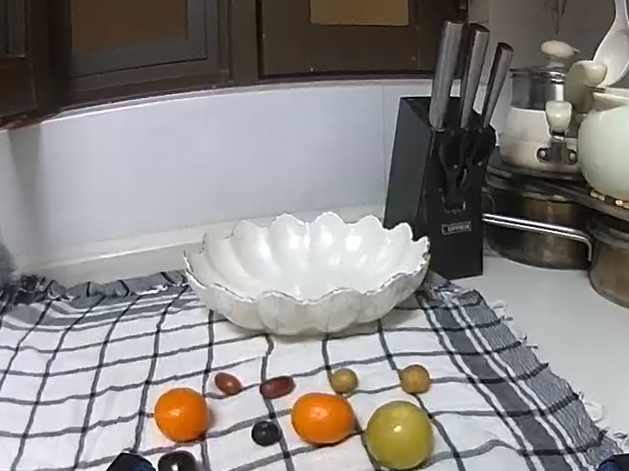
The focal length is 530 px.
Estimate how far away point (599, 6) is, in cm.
60.7
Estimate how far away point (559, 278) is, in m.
0.692
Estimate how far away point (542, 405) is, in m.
0.429
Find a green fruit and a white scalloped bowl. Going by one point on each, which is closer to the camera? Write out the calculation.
Green fruit: pixel (398, 434), depth ~ 35.1 cm
White scalloped bowl: pixel (289, 276), depth ~ 68.9 cm
Depths: 35.1 < 68.9
Answer: green fruit
